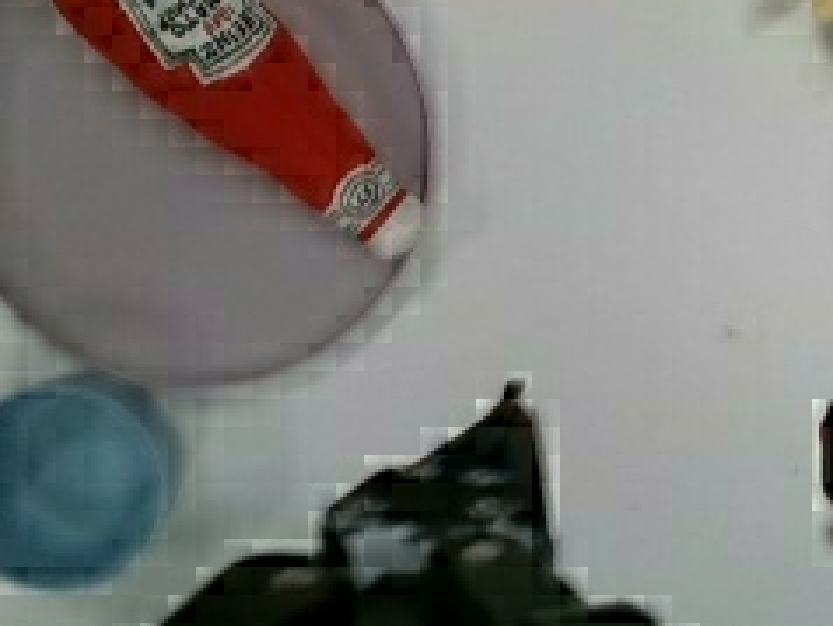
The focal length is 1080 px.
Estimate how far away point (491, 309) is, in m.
0.60
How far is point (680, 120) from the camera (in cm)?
60.5
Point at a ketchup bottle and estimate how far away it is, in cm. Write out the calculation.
Pixel: (148, 1)
Endpoints: (200, 132), (288, 32)
Span in the image = √((288 - 200)² + (132 - 32)²) = 133 px
True span ≈ 6.6 cm
Distance = focal length × true span / span in the image = 1080 × 6.6 / 133 = 53.6 cm
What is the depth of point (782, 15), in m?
0.60
